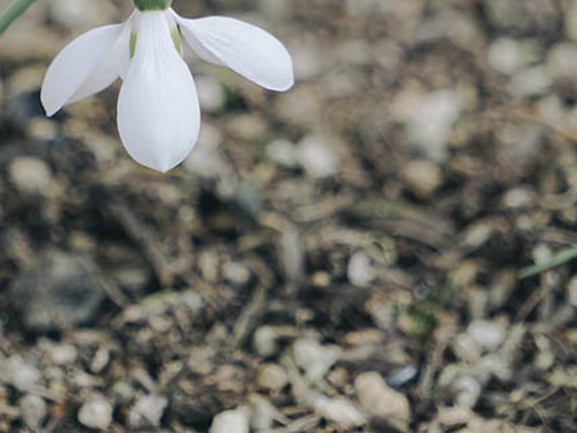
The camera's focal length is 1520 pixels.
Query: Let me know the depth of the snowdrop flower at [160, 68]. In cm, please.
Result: 22.0 centimeters
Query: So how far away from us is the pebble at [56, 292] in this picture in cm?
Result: 27.6 centimeters
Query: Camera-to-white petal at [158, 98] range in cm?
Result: 21.7 centimeters
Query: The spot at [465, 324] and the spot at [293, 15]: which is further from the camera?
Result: The spot at [293, 15]
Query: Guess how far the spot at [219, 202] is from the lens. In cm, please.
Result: 29.5 centimeters
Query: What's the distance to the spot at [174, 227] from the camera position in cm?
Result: 29.1 centimeters
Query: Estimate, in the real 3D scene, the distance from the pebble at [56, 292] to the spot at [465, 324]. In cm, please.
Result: 7.3 centimeters
